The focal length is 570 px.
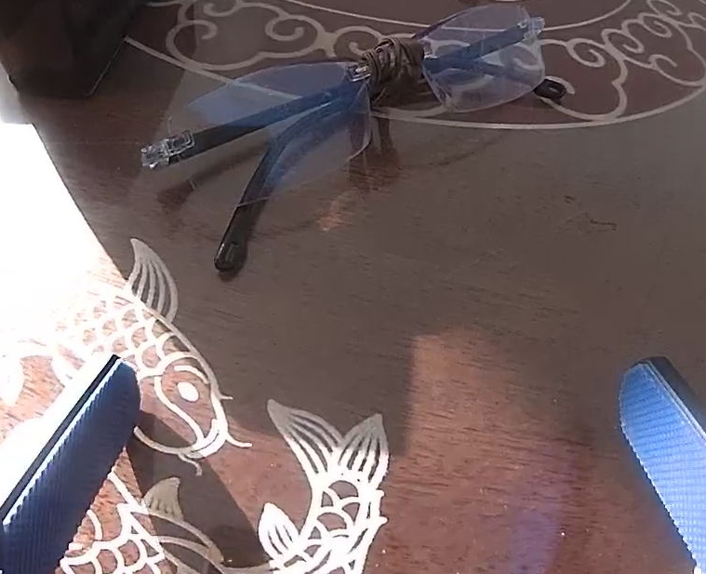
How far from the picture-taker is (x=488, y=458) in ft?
0.39

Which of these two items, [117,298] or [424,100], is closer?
[117,298]

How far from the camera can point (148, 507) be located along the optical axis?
0.11 metres

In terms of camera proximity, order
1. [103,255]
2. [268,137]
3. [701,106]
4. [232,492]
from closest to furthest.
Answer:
[232,492]
[103,255]
[268,137]
[701,106]

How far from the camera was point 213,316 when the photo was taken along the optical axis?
0.432ft

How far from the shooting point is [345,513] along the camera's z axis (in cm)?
11.3

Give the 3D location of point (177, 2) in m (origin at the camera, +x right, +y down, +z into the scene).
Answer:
(-0.068, -0.105, 0.191)

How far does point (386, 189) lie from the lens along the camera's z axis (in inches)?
6.04

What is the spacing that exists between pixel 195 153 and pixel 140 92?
4.1 centimetres

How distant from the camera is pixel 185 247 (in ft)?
0.46

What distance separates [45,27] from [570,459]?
0.18m

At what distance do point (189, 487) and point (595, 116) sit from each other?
0.543 ft

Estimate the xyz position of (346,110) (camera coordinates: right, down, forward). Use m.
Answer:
(-0.002, -0.052, 0.165)

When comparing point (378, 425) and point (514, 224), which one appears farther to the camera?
point (514, 224)

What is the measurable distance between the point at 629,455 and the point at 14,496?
12.4 cm

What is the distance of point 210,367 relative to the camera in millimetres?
126

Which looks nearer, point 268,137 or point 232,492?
point 232,492

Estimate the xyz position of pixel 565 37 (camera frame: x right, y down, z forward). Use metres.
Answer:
(0.083, -0.095, 0.197)

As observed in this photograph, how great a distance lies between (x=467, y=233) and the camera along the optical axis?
14.8cm

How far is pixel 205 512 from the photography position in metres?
0.11

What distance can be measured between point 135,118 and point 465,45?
0.11 metres

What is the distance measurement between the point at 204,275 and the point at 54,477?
0.222ft

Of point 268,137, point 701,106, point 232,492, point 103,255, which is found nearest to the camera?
point 232,492
